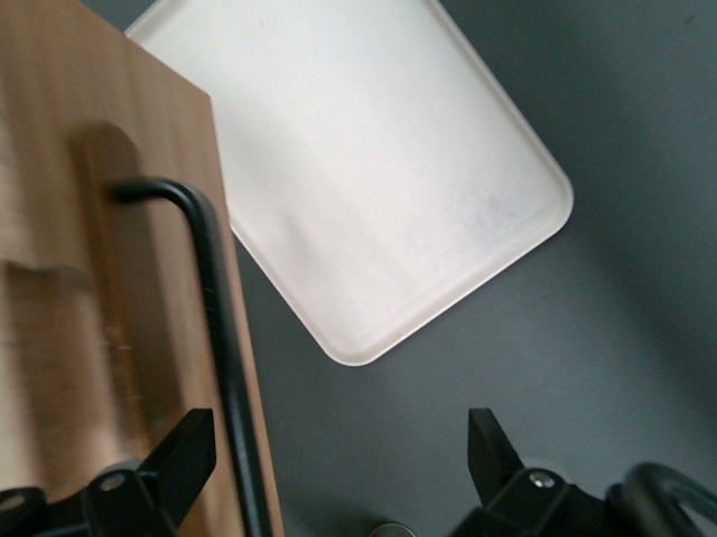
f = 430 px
Depth reading at the handle at (219,324)? Answer: The depth is 6 inches.
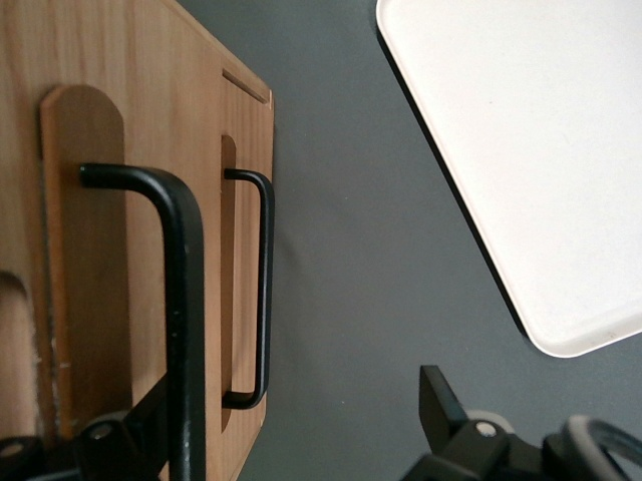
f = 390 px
Depth reading at the drawer at (85,262)? Answer: The depth is 5 inches.
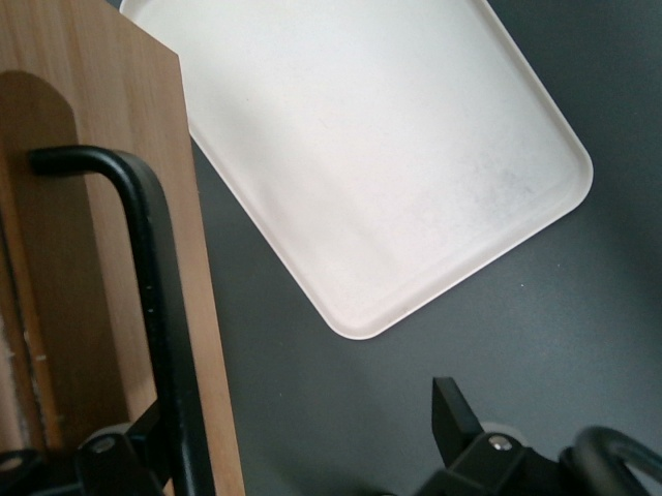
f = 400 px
Depth reading at the point at (275,423)? Answer: The depth is 16 inches.
